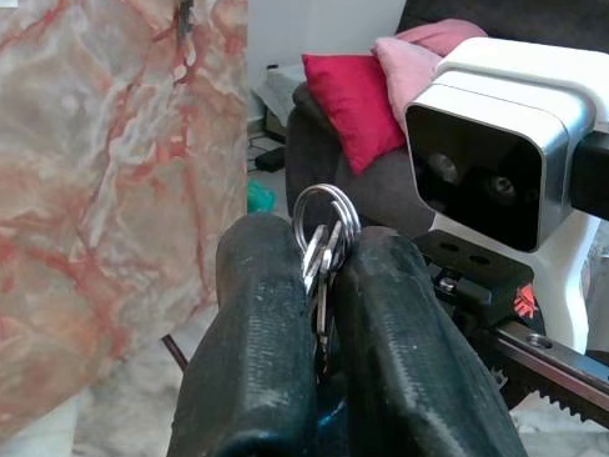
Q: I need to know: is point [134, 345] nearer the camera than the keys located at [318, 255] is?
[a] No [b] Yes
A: [a]
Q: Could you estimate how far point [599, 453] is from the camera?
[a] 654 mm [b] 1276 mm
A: [b]
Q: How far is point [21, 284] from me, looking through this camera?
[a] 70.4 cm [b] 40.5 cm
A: [a]
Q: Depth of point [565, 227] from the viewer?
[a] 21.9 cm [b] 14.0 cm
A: [b]
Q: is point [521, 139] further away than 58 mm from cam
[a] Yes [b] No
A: [a]
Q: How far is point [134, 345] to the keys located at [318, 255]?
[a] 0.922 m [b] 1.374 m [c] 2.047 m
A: [a]
